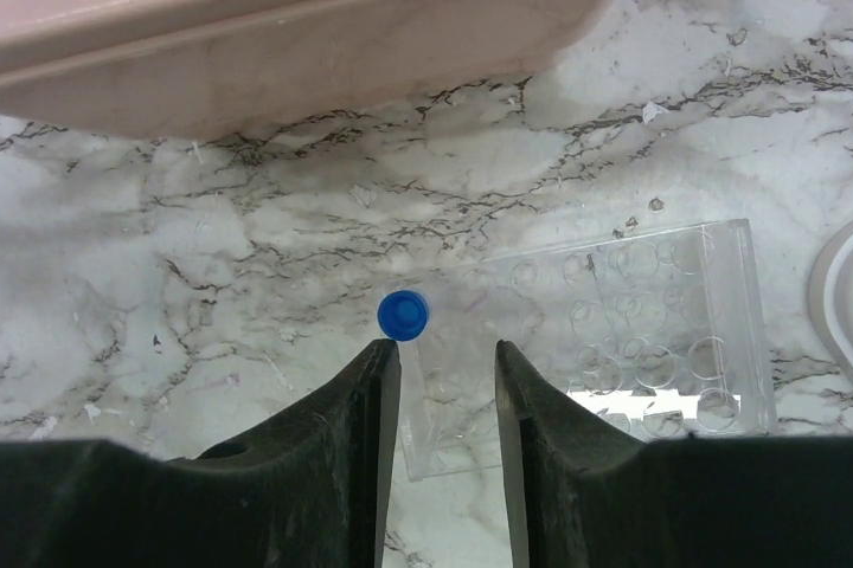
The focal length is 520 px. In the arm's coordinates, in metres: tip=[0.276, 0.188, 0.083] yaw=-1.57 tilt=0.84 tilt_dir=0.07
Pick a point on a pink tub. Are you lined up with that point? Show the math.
Pink tub: at (211, 65)
Spot straight below the gripper: (466, 326)
Error right in the picture ≈ -0.045 m
Error up in the picture ≈ 0.069 m
Picture right, in the arm's axes = (cos(yaw), sin(yaw)) = (cos(-1.57), sin(-1.57)) = (0.001, -1.000)
Picture up, in the arm's axes = (-sin(yaw), cos(yaw)) = (1.000, 0.001)
Move = error right × picture right + error up × picture up = -0.045 × (0.001, -1.000) + 0.069 × (1.000, 0.001) = (0.069, 0.045) m
Goal = tip + move = (0.276, 0.188) + (0.069, 0.045) = (0.345, 0.233) m
Distance to move = √(0.069² + 0.045²) = 0.082 m
Lined up (within 0.02 m)? 0.082 ≥ 0.02, so no
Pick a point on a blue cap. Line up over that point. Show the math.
Blue cap: at (403, 312)
Spot straight below the gripper: (466, 326)
Error right in the picture ≈ -0.008 m
Error up in the picture ≈ 0.013 m
Picture right, in the arm's axes = (cos(yaw), sin(yaw)) = (cos(-1.57), sin(-1.57)) = (0.001, -1.000)
Picture up, in the arm's axes = (-sin(yaw), cos(yaw)) = (1.000, 0.001)
Move = error right × picture right + error up × picture up = -0.008 × (0.001, -1.000) + 0.013 × (1.000, 0.001) = (0.013, 0.008) m
Goal = tip + move = (0.276, 0.188) + (0.013, 0.008) = (0.289, 0.196) m
Distance to move = √(0.013² + 0.008²) = 0.015 m
Lined up to begin with (within 0.02 m)? 0.015 < 0.02, so yes
